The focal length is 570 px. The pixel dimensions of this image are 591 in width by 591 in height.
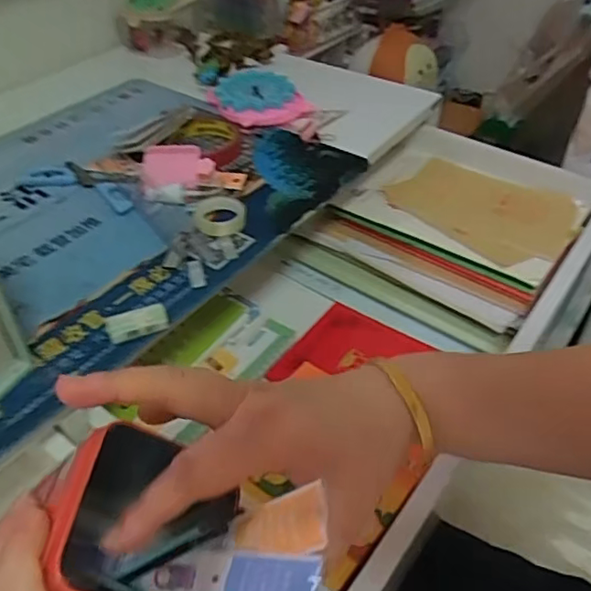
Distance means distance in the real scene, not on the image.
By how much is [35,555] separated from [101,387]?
6.7 cm

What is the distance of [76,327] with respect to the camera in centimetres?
45.1

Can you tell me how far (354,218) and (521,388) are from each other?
383mm

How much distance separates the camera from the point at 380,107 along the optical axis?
2.627ft

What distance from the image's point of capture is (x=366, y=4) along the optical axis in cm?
100.4

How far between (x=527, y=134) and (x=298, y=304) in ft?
2.286

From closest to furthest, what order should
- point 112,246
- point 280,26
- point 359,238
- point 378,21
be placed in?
point 112,246
point 359,238
point 280,26
point 378,21

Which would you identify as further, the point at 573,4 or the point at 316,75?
the point at 573,4

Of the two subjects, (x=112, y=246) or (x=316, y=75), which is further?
(x=316, y=75)

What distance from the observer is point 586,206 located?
0.672 m

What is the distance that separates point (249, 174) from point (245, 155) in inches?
1.68

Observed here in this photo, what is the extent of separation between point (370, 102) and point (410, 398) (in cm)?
59.6

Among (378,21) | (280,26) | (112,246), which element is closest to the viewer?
(112,246)

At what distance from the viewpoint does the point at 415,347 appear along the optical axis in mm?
602

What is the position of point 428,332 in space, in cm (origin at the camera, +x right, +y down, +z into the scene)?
(14.0, 3.9, 60.6)

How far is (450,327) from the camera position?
0.597 m

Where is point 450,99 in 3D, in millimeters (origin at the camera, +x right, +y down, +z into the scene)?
(333, -422, 1234)

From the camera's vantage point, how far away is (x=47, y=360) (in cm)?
42.7

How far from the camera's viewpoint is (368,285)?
64.5 cm

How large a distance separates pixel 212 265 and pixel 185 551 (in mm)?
288

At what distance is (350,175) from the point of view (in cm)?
61.9

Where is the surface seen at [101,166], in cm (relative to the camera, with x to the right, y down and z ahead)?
(-21.2, -14.0, 61.8)
